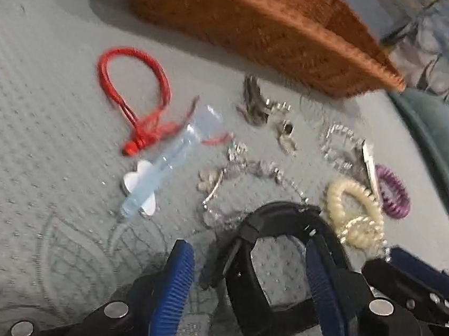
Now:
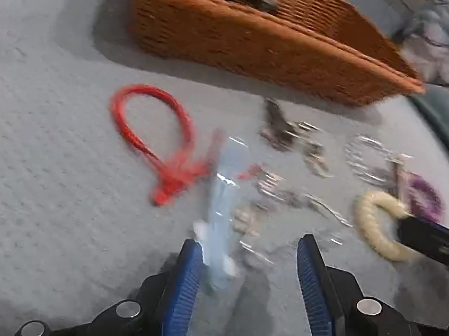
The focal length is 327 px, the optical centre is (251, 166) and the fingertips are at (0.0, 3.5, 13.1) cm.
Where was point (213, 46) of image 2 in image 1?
[204, 18]
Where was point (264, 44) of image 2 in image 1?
[254, 22]
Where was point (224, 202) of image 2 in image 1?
[190, 162]
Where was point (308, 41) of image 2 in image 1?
[297, 26]
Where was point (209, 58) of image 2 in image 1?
[198, 30]
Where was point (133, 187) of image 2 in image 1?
[107, 137]
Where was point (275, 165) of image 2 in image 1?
[245, 137]
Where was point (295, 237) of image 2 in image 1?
[254, 206]
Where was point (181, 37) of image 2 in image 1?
[175, 6]
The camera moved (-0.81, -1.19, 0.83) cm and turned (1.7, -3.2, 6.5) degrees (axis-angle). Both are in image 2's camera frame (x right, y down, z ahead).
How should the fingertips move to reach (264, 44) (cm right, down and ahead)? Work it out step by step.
Match in image 1: (254, 22)
Lens distortion: too large to triangulate
Depth ≈ 21.8 cm
Right of the camera ≈ 0.9 cm
Down from the camera ≈ -8.6 cm
From the fingertips = (right, down, depth) - fingertips = (0.9, -8.6, 21.8) - (0.0, 3.5, 13.1) = (0.9, -12.1, 8.7) cm
Between the fingers? no
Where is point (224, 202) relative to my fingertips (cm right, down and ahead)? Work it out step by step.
Match in image 1: (190, 162)
Lens distortion: small
Without the rotation = (190, 162) rotated by (-1.7, 3.2, -6.5) degrees = (209, 178)
Disparity in y = 178 - 202 = -24 px
Pixels from centre = 178 - 166 = 12 px
Depth = (focal length · move down - pixels from centre · move ahead) / disparity = (327 · (-1.19) - 12 · 0.83) / (-24) = (-389.13 - 9.96) / (-24) = -399.09 / (-24) = 16.6 cm
Right of the camera = (x - centre x) · depth / focal length = (224 - 251) · 16.6 / 327 = -1.4 cm
Down from the camera = (y - centre y) · depth / focal length = (202 - 166) · 16.6 / 327 = 1.8 cm
From the fingertips = (right, down, depth) - fingertips = (-1.4, 1.8, 16.6) - (0.0, 3.5, 13.1) = (-1.4, -1.7, 3.5) cm
Between the fingers? no
